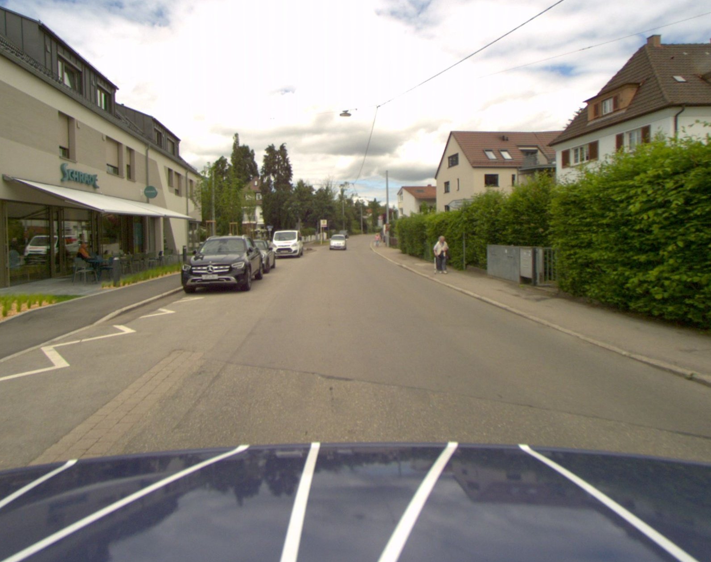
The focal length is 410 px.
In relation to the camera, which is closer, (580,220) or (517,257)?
(580,220)

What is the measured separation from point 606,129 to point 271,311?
25.9 m

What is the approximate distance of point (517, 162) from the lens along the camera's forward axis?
143 ft

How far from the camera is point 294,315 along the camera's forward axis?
28.6 ft

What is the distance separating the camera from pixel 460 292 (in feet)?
41.5

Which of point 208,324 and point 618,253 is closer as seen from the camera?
point 208,324

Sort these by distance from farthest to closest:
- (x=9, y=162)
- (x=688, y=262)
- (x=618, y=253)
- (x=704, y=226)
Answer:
(x=9, y=162)
(x=618, y=253)
(x=688, y=262)
(x=704, y=226)

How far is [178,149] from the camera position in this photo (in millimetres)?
31954

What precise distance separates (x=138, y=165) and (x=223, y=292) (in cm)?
1360

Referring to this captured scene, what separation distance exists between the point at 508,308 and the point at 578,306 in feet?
4.98

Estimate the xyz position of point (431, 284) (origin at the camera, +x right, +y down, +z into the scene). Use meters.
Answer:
(2.59, 0.09, 14.90)

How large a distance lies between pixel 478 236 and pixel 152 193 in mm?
17399

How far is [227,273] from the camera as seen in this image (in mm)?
10779

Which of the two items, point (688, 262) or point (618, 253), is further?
point (618, 253)

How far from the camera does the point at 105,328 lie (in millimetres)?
7591

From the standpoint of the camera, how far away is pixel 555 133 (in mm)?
47796

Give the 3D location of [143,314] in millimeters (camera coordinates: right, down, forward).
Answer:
(-4881, 763, 8922)

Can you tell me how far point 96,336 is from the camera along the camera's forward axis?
7071mm

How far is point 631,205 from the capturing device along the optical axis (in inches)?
301

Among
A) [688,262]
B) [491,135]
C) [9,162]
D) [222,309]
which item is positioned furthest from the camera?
[491,135]

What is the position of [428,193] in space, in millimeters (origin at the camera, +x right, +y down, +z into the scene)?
(12611, -15962, 73411)

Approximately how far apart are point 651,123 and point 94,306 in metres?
27.8

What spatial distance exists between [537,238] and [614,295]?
14.5ft
